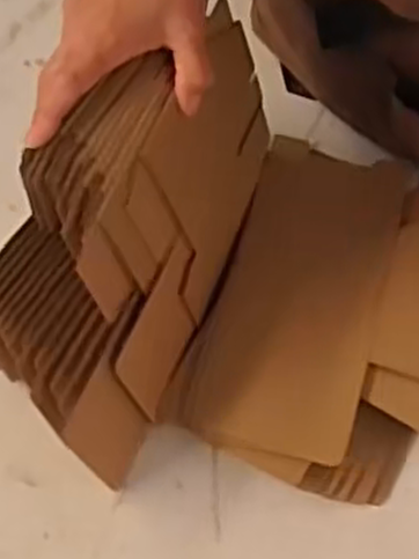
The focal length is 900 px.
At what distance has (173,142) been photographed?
570 millimetres

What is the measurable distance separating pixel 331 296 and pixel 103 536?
238 mm

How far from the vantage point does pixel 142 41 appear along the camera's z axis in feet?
1.792

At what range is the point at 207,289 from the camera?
669mm

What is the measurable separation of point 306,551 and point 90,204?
291 millimetres

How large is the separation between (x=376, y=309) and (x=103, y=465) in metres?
0.226

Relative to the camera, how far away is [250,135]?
0.684 meters

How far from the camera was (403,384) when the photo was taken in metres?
0.648

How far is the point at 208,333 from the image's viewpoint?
2.200 feet

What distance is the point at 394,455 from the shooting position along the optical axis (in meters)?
0.653

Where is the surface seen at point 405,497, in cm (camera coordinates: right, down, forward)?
(14.0, 15.6, 65.4)

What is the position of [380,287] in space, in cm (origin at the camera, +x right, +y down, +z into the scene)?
(12.4, 0.6, 66.8)

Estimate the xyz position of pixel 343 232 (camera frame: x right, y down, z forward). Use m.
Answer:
(0.100, -0.036, 0.685)

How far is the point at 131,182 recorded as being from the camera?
541mm

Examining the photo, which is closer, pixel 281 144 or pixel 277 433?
pixel 277 433

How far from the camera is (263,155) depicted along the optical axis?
0.715 metres

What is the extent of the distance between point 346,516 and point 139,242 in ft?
0.820

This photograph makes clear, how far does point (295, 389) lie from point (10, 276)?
216mm

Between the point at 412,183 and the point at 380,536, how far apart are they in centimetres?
26.5
